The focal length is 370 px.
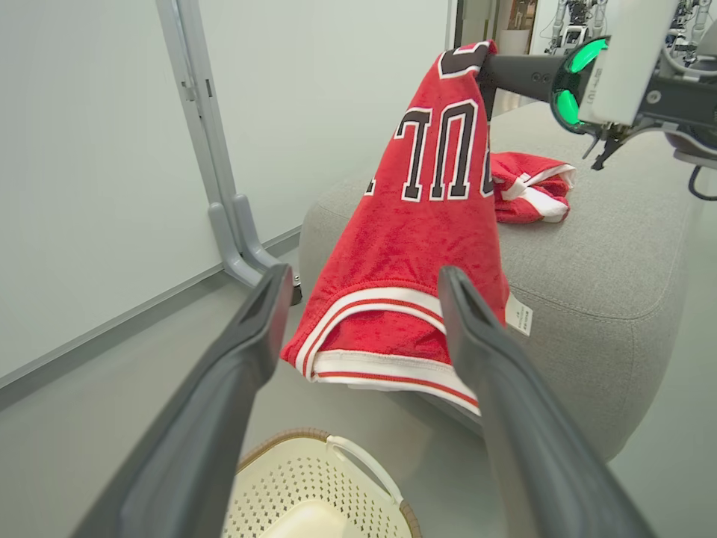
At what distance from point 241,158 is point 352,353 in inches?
28.62

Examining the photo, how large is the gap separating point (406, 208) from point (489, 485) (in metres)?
0.510

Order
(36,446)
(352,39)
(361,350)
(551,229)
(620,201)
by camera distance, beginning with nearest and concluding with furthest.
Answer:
(361,350) < (551,229) < (620,201) < (36,446) < (352,39)

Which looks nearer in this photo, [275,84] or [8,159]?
[8,159]

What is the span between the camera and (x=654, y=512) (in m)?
0.513

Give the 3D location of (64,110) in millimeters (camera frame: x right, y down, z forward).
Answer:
(-484, -260, 572)

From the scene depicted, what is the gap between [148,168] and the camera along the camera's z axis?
0.709 metres

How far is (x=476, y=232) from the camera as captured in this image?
0.766 ft

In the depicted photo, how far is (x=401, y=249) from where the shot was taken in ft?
0.832

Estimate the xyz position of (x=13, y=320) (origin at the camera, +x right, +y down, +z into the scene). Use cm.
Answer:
(-60.8, 9.1, 61.9)

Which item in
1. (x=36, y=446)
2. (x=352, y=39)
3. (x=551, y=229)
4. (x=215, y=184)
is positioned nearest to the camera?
(x=551, y=229)

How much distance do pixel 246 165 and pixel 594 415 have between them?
0.822m

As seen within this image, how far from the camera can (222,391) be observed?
0.068 m

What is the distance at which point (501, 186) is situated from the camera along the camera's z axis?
0.469m

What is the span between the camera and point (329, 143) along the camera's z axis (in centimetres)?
106.0

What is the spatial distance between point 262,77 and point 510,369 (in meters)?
0.917

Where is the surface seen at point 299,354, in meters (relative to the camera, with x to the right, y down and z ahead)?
(-0.045, 0.065, 0.281)

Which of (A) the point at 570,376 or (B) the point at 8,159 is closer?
(A) the point at 570,376

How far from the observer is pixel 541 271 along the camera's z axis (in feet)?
1.396

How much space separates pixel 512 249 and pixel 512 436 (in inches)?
16.79

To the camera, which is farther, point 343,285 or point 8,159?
point 8,159

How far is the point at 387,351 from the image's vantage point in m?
0.259

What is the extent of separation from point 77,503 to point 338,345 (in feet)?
1.885
